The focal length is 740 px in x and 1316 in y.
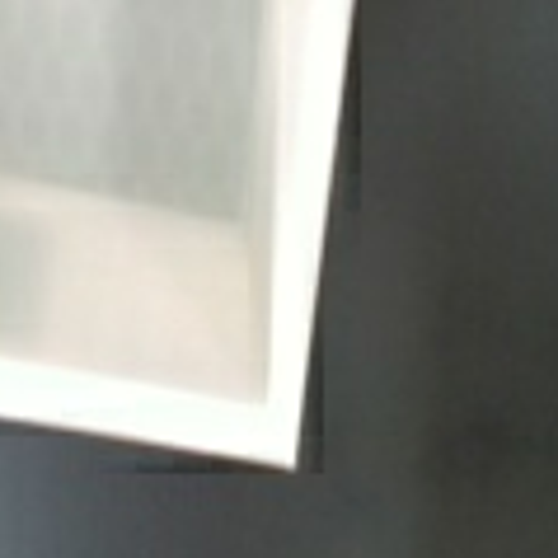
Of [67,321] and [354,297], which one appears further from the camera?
[354,297]

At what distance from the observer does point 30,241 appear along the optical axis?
125mm

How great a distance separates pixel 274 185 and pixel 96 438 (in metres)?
0.061

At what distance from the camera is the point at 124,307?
11.6 centimetres

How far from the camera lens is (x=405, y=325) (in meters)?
0.156

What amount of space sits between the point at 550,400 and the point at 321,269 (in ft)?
0.176

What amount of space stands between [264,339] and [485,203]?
6.2 centimetres

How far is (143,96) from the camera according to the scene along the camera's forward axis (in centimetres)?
13.6

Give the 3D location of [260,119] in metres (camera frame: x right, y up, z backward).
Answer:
(-0.003, 0.016, -0.135)

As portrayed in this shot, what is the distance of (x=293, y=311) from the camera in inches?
4.00

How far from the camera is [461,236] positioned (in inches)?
6.04

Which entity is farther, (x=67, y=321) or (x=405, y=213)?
(x=405, y=213)

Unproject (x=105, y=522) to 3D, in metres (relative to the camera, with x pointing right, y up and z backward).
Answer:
(-0.037, -0.029, -0.157)

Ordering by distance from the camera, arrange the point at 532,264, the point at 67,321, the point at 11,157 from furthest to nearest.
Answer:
the point at 532,264, the point at 11,157, the point at 67,321

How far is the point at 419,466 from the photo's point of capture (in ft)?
0.541

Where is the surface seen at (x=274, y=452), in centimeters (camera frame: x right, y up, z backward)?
(-0.1, -1.4, -10.7)

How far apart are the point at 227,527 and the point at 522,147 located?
75 mm

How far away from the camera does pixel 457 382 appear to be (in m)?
0.161

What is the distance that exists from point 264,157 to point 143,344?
31 mm

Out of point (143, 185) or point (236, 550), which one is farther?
point (236, 550)

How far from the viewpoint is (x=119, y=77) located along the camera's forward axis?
0.441ft

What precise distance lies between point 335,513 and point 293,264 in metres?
0.072

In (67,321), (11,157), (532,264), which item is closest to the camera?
(67,321)
